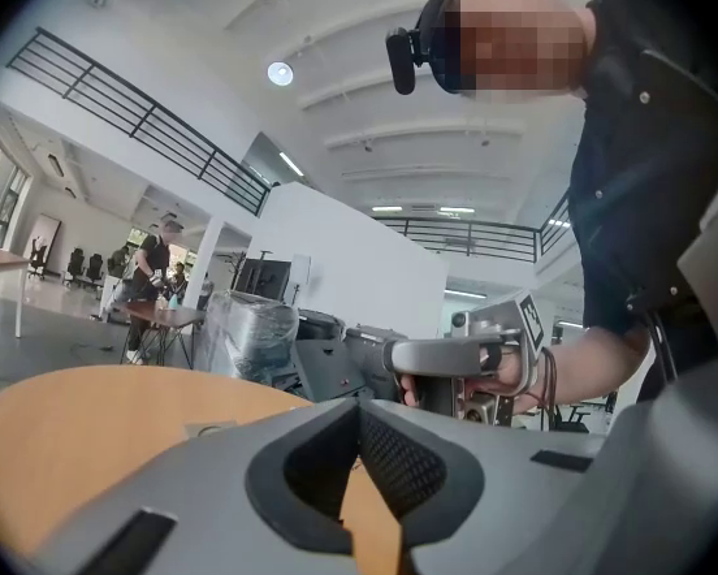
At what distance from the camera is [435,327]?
273.5 cm

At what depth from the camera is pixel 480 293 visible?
17.050ft

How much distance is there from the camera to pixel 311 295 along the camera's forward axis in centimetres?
370.5

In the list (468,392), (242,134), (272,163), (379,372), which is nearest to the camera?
(468,392)

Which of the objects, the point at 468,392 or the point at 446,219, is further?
the point at 446,219

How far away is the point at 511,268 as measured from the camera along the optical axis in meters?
3.99

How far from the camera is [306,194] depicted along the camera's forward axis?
456.6 cm

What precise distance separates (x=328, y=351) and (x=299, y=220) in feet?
12.61

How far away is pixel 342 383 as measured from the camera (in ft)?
3.97

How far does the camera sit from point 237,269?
12.928 ft

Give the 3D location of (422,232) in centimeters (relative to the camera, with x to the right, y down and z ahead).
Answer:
(182.8, -161.5, 546.3)

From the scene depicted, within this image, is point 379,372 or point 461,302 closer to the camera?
point 379,372

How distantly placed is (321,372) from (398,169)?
7.88m

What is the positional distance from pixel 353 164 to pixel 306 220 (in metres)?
4.76

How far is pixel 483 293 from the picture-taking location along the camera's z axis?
5.18 metres

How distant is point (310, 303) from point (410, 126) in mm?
6137

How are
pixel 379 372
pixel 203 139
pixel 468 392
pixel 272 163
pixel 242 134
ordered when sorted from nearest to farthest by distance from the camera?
1. pixel 468 392
2. pixel 379 372
3. pixel 203 139
4. pixel 242 134
5. pixel 272 163

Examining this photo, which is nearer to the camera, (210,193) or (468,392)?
(468,392)

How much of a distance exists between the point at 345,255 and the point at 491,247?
3773 mm

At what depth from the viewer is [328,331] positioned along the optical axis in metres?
2.33

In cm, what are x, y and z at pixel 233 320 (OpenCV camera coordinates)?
(-102.2, 26.4, 141.8)

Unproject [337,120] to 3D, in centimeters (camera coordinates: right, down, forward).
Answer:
(-71.2, -574.9, 557.3)

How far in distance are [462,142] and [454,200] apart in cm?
289.2
